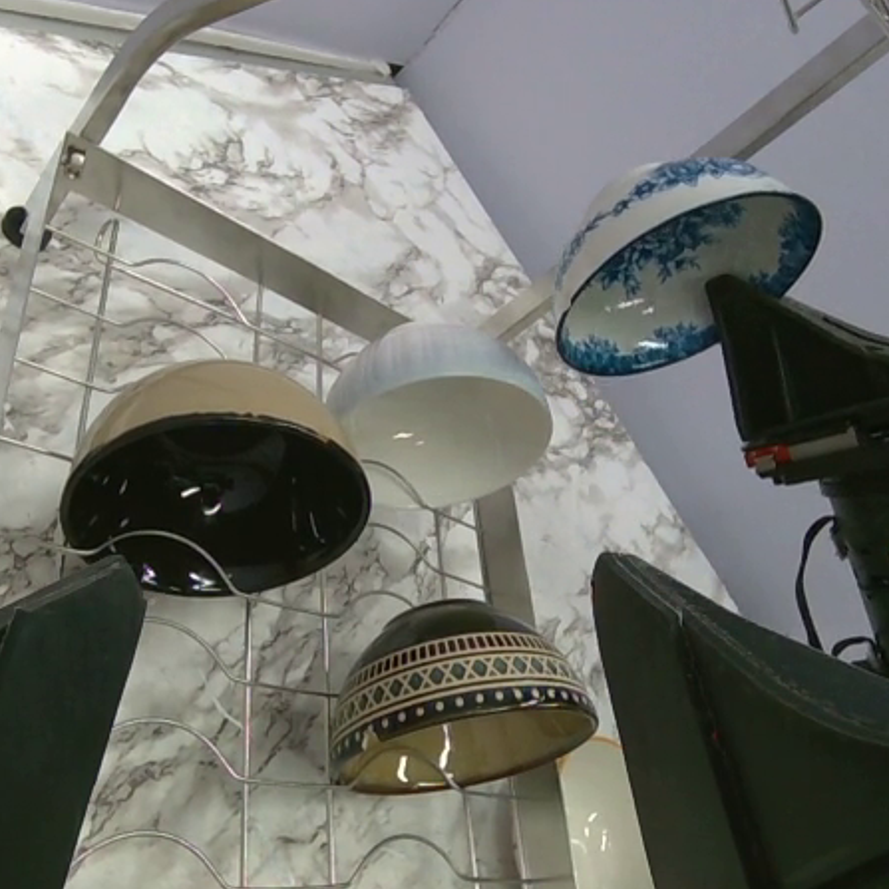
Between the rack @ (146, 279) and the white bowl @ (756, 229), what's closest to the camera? white bowl
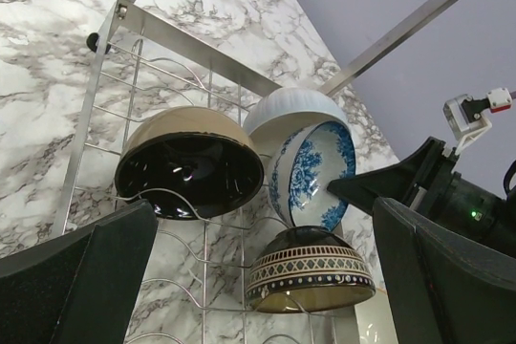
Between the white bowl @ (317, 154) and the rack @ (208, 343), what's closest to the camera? rack
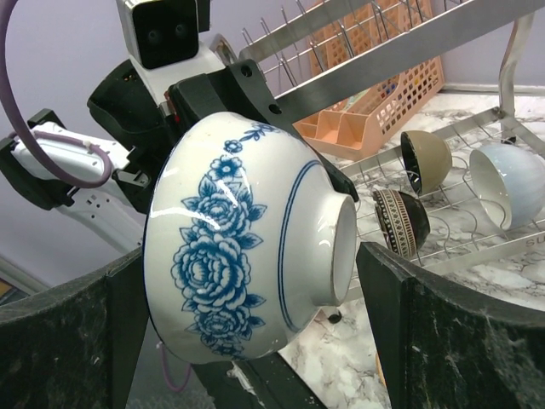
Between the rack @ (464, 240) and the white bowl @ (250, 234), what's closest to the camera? white bowl
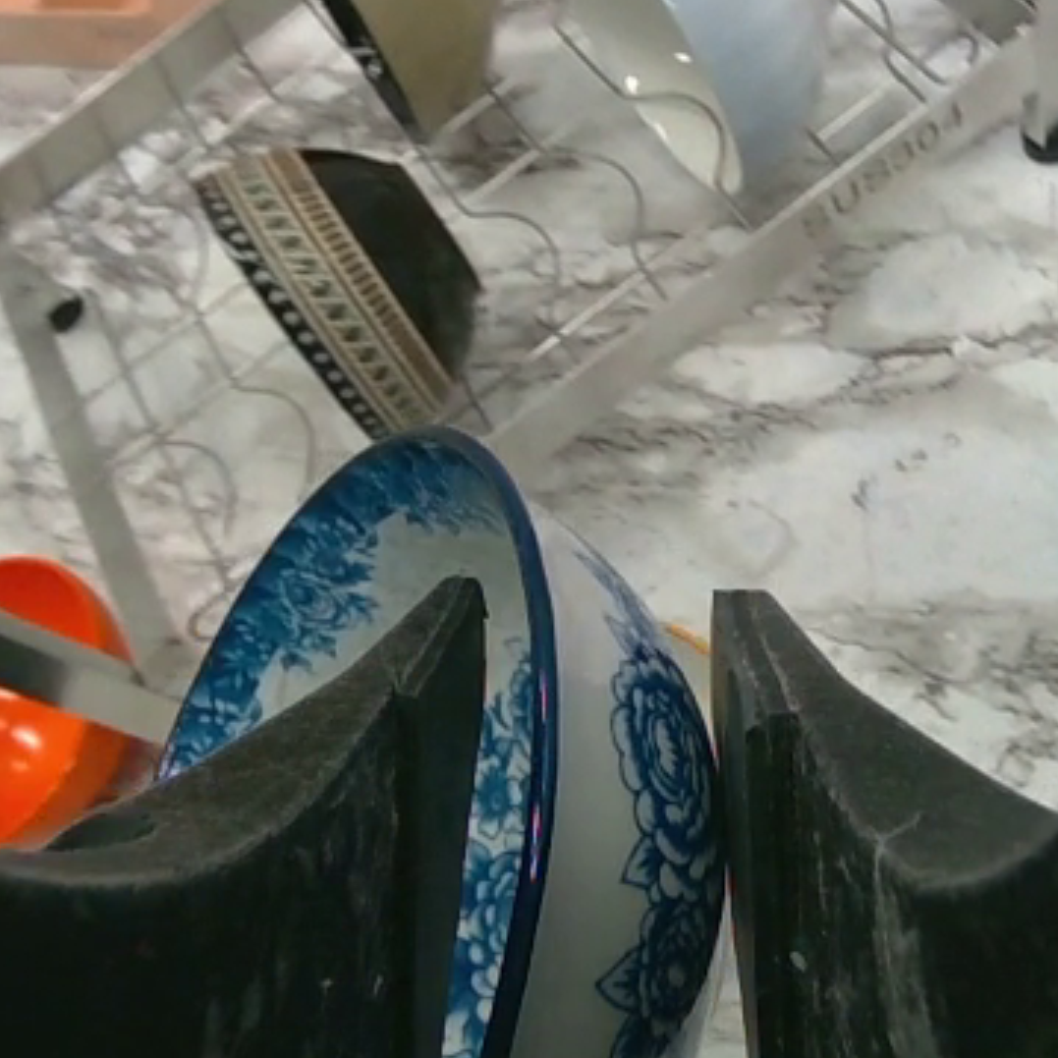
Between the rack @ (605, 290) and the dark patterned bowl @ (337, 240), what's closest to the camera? dark patterned bowl
